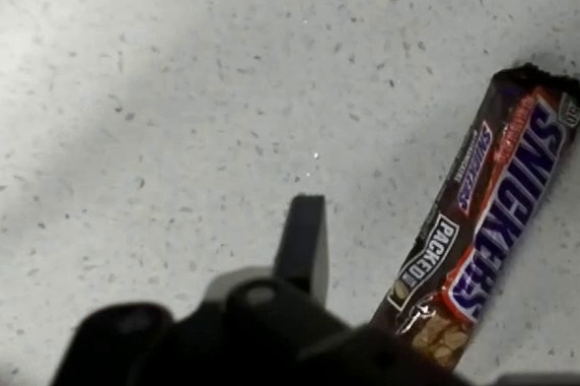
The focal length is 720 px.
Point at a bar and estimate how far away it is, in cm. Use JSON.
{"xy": [484, 212], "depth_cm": 23.5}
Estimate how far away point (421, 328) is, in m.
0.24
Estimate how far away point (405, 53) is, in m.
0.26
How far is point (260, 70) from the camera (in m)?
0.25
